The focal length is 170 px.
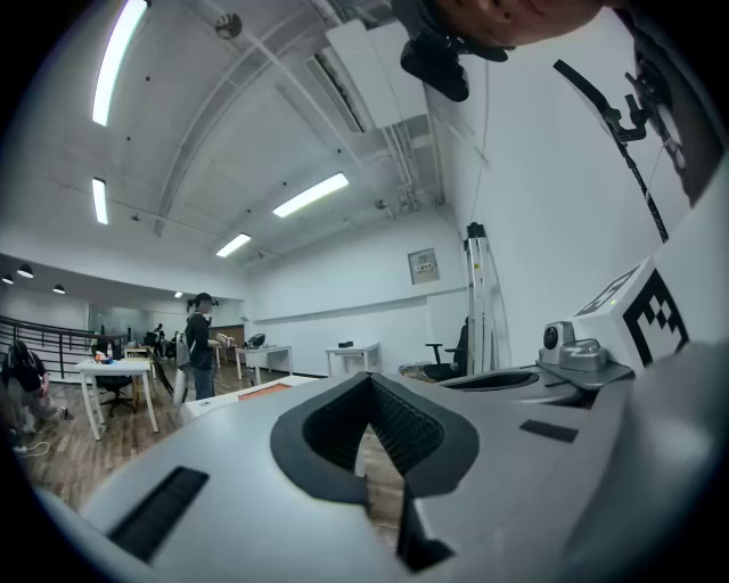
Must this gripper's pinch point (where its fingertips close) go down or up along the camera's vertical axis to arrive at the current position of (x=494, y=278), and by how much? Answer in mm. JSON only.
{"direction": "up", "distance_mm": 153}

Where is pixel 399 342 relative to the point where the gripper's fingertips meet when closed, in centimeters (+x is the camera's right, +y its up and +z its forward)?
(54.8, -87.0, 279.4)

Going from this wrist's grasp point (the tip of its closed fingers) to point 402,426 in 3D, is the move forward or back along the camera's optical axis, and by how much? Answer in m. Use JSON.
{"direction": "back", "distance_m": 0.037}

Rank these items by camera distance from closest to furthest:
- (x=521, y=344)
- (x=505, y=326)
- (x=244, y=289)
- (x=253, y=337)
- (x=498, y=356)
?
(x=521, y=344)
(x=505, y=326)
(x=498, y=356)
(x=253, y=337)
(x=244, y=289)

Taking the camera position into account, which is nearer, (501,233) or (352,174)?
(501,233)

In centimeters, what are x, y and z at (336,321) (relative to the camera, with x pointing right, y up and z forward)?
(-62.0, -65.8, 342.4)

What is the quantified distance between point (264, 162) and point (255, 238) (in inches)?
82.02

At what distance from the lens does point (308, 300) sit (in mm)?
3679

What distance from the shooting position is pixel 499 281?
4.226 feet

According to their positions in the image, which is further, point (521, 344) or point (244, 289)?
point (244, 289)

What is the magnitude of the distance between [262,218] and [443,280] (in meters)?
3.57

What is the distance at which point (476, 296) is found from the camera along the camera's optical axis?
1373 mm

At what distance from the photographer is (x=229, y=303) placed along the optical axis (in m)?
4.96

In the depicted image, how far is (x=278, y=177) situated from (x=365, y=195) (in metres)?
1.45

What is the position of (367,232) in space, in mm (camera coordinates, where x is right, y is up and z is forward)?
(2, 1108, 3287)

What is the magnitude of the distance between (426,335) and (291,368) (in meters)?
3.19

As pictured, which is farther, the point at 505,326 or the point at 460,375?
the point at 460,375

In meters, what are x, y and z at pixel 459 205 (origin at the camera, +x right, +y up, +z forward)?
(1.275, 1.160, 2.085)

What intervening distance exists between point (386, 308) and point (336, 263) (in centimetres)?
137.1

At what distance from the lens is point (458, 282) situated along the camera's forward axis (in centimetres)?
255.8

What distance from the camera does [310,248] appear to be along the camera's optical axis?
149.85 inches

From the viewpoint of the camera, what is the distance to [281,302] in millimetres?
3987

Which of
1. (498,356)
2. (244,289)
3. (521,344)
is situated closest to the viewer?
(521,344)

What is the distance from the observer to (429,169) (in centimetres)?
214.0

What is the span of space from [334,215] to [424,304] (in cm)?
236.6

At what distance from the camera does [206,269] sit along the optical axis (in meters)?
3.51

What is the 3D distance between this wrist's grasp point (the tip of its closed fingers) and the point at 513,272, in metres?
1.36
